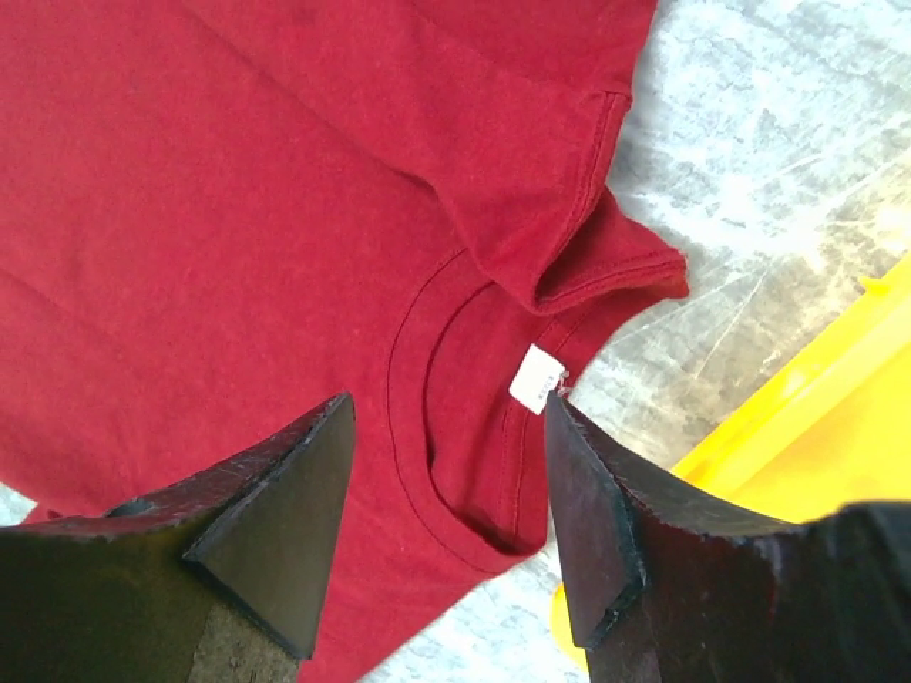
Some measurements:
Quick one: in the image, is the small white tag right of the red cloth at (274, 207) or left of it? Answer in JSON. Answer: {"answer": "right"}
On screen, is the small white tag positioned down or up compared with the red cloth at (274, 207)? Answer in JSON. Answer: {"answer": "down"}
